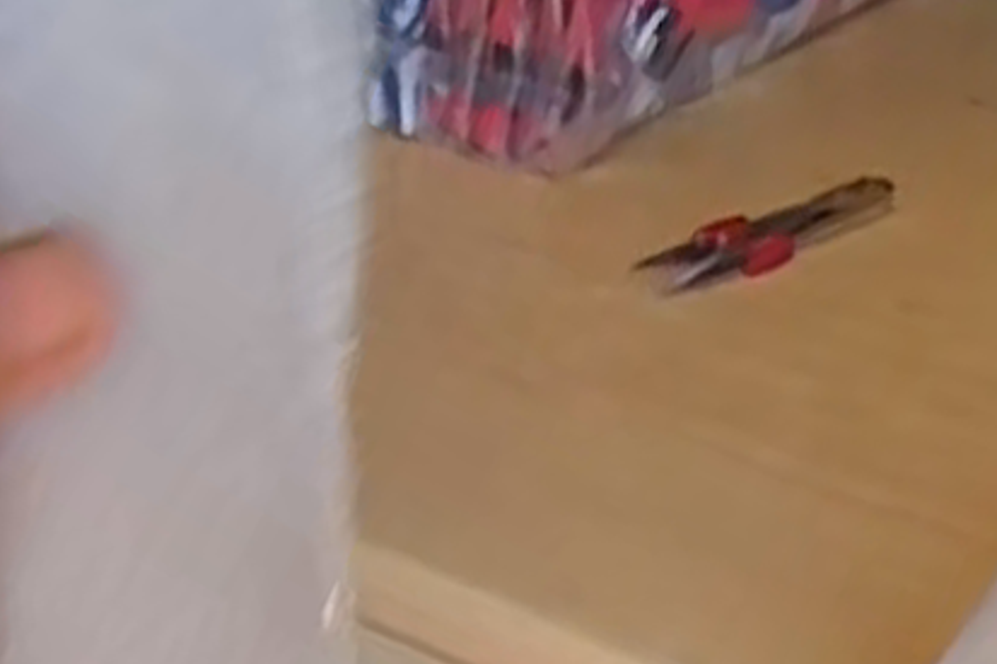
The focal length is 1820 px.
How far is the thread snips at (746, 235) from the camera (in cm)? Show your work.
Opposite edges: (634, 271), (895, 192)
Physical size ≈ 8.8 cm
Size in pixels = √((895 - 634)² + (271 - 192)²) = 273 px
Distance = focal length · physical size / size in pixels = 1820 · 8.8 / 273 = 58.7 cm
